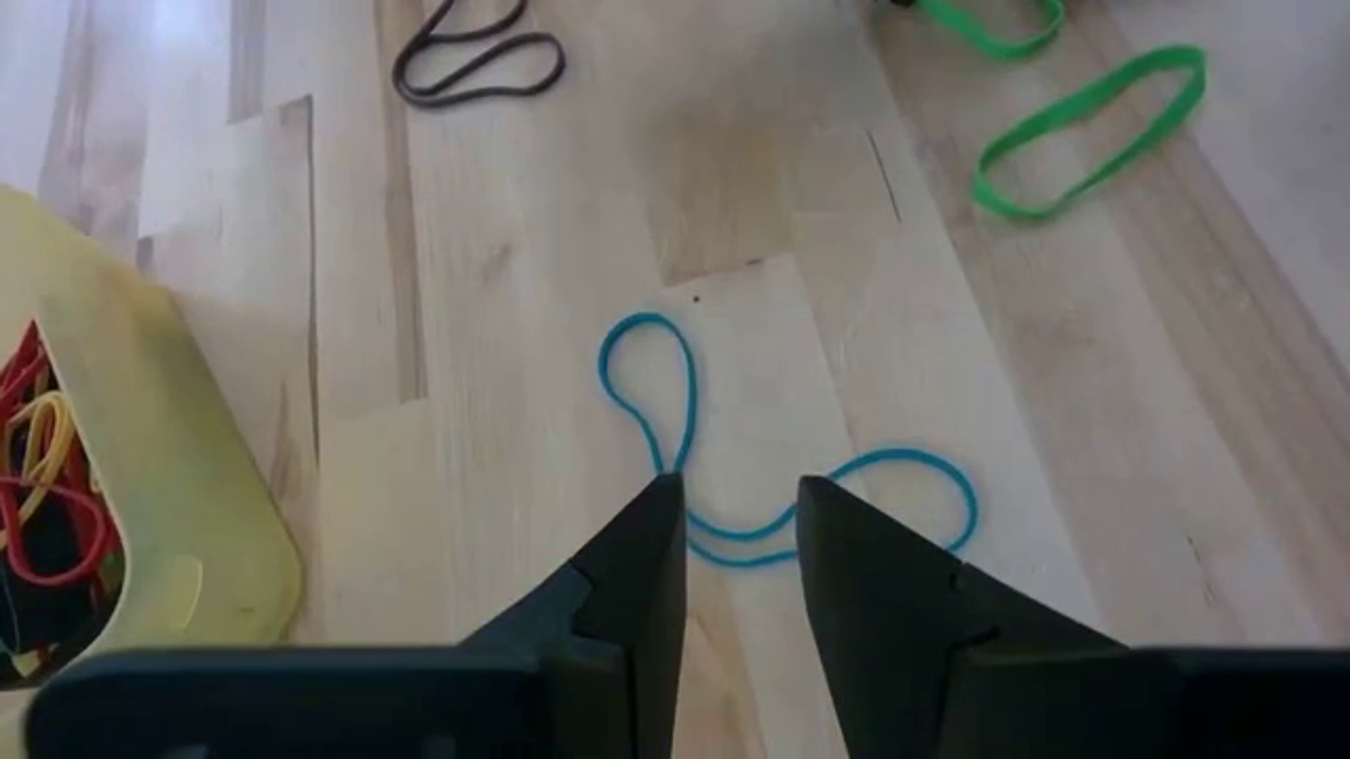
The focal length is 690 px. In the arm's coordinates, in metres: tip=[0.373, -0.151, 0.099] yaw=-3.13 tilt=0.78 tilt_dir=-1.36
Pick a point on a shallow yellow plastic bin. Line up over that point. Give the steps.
Shallow yellow plastic bin: at (214, 561)
Spot straight below the gripper: (779, 579)
Gap right in the image ≈ -0.151 m
Gap up in the image ≈ 0.004 m
Image right, in the arm's axes = (cos(yaw), sin(yaw)) = (cos(-3.13), sin(-3.13)) = (-1.000, -0.012)
Image up, in the arm's axes = (-sin(yaw), cos(yaw)) = (0.012, -1.000)
Move = gap right × image right + gap up × image up = -0.151 × (-1.000, -0.012) + 0.004 × (0.012, -1.000) = (0.151, -0.002) m
New position = tip + move = (0.373, -0.151) + (0.151, -0.002) = (0.524, -0.153) m
Distance to move = √(0.151² + (-0.002)²) = 0.151 m
Lined up to begin with (within 0.02 m)? 0.151 ≥ 0.02, so no
